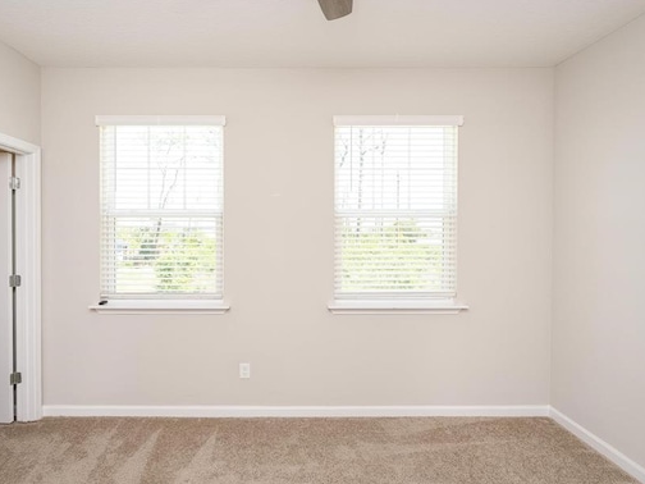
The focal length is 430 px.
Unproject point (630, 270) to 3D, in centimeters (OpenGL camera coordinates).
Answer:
(184, -17, -271)

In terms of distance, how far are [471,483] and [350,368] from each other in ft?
3.67

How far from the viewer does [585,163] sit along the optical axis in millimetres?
3079

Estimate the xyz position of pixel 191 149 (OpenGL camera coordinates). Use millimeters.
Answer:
(-1017, 716, -3223)

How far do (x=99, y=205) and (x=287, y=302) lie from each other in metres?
1.63

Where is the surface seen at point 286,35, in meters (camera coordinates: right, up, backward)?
(-0.24, 1.33, -2.73)

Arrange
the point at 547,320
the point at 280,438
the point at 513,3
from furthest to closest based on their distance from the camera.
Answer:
the point at 547,320 > the point at 280,438 > the point at 513,3

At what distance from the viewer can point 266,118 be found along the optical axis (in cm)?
324

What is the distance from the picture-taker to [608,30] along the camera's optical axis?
2830 mm

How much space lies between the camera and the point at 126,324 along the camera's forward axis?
3187 millimetres

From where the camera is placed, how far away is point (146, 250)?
322 cm

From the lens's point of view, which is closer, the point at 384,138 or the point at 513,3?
the point at 513,3

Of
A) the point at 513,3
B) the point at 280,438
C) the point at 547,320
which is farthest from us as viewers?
the point at 547,320

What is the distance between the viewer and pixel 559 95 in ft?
11.0

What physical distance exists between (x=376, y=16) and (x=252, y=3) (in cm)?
72

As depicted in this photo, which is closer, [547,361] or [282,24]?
[282,24]

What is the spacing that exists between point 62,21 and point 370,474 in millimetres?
3268

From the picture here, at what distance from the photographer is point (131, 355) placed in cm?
319

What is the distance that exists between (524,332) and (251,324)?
2.11 meters

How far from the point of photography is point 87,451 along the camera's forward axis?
8.72 feet

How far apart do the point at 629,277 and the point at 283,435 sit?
2418 millimetres

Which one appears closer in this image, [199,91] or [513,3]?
[513,3]

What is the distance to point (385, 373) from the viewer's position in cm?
334
